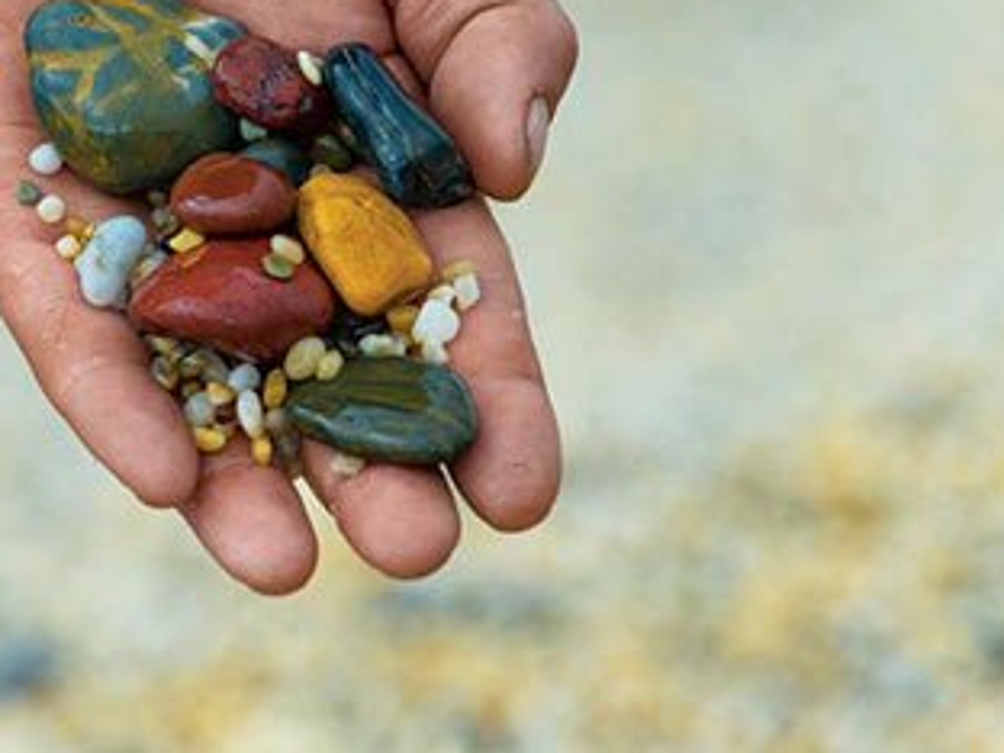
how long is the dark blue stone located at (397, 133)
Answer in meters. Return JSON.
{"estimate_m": 0.028}
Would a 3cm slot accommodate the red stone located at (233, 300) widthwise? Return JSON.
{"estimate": true}
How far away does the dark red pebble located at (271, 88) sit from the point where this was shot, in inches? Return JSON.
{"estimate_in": 23.8}
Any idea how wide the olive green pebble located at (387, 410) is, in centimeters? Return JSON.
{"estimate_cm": 1.4}
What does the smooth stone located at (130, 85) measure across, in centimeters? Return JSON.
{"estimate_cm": 2.9}
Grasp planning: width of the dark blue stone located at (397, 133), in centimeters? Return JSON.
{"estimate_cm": 1.1}
